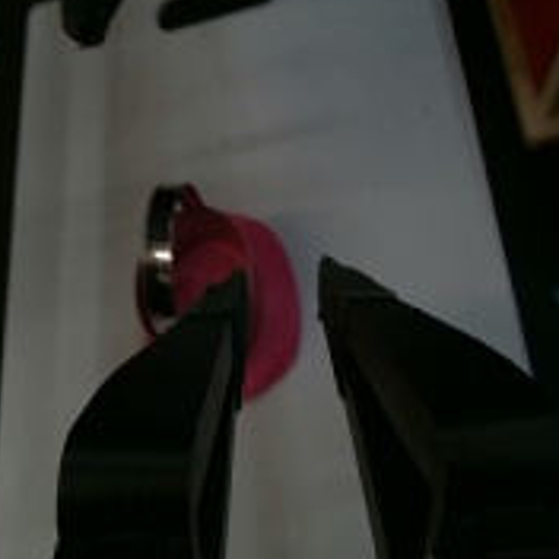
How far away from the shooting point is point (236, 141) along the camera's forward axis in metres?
0.282

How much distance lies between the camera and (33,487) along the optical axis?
25.9 centimetres

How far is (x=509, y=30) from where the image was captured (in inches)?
9.69

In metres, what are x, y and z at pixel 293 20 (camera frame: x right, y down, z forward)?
(0.009, -0.117, 0.294)

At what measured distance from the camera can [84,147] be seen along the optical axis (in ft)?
0.982

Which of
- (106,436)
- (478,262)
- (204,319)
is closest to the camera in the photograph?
(106,436)

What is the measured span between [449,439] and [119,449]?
0.048 metres

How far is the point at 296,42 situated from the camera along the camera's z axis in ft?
0.950

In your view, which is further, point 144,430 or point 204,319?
point 204,319

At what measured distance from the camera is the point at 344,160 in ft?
0.880

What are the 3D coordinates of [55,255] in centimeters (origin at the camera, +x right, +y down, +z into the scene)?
(-13.2, -1.1, 28.6)

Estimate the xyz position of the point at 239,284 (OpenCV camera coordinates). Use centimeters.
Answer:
(-1.1, 0.1, 13.1)

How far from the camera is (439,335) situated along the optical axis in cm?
9.7

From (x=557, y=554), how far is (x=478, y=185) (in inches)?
7.96

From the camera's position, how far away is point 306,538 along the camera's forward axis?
233 millimetres

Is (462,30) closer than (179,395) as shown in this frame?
No

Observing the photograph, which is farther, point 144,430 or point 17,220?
point 17,220

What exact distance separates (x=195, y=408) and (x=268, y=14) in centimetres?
25.8

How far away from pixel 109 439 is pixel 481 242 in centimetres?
21.5

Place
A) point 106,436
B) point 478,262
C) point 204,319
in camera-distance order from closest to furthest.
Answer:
point 106,436 < point 204,319 < point 478,262

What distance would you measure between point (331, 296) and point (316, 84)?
175 mm

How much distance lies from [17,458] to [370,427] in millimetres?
223

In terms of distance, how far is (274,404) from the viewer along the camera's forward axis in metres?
0.248
